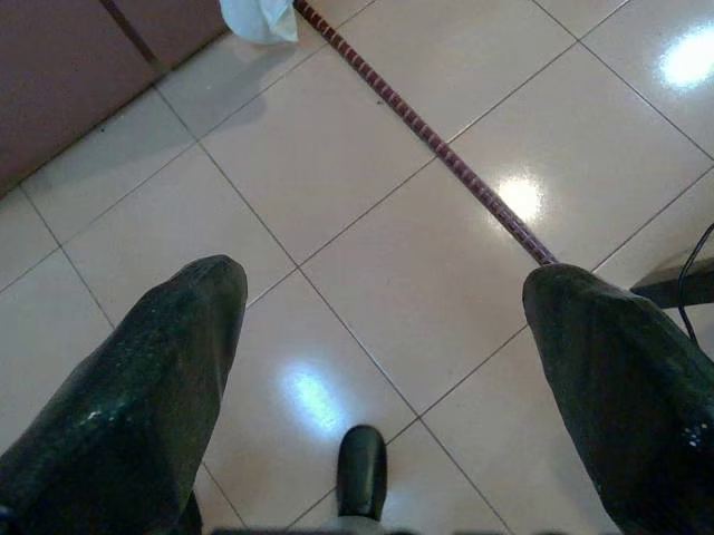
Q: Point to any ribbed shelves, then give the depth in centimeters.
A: I can't tell, because I don't see any ribbed shelves.
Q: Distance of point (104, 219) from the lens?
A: 79.2 cm.
